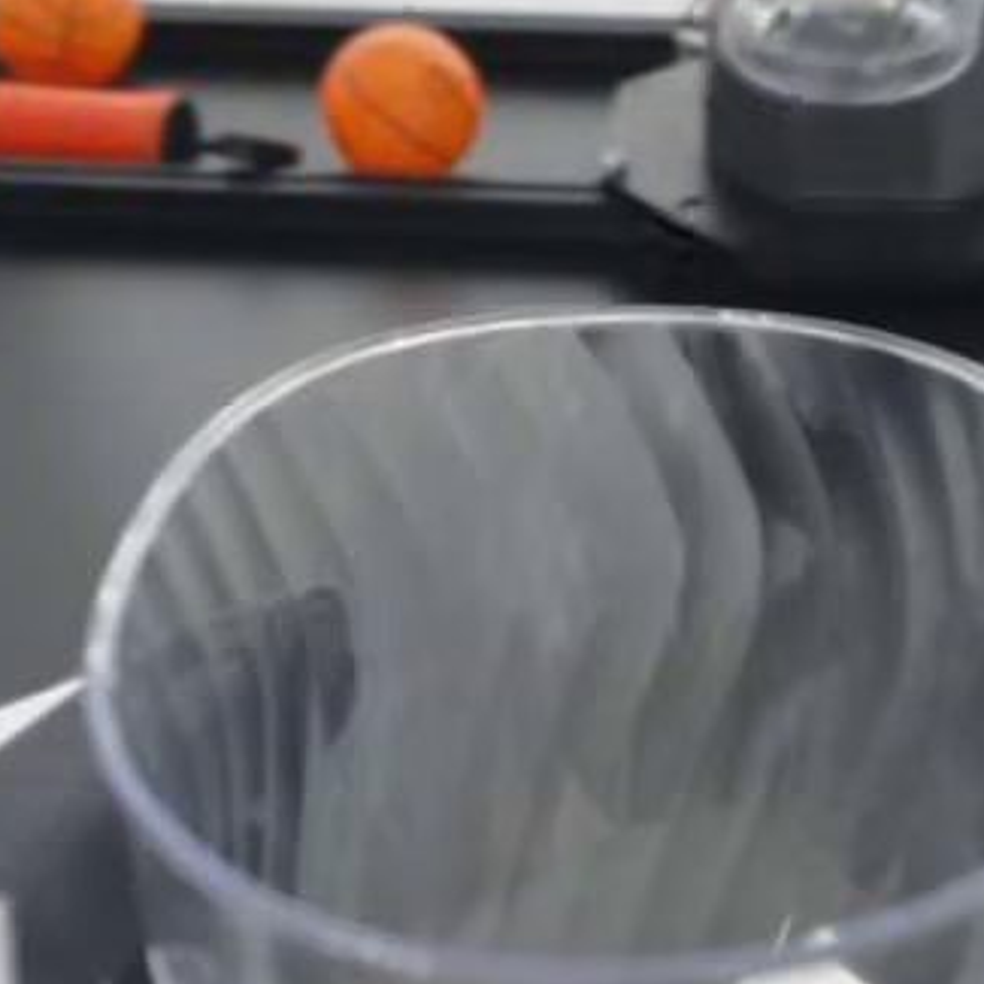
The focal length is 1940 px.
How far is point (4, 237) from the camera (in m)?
0.738
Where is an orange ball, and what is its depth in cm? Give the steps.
Pixel: (404, 98)
Opposite edges: (322, 101), (485, 101)
Size in the image = 485 − 322 = 163 px
True size ≈ 6.3 cm
Depth = focal length × true size / size in the image = 1940 × 6.3 / 163 = 75.0 cm
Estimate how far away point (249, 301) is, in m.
0.697
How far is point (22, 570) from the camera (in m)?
0.569
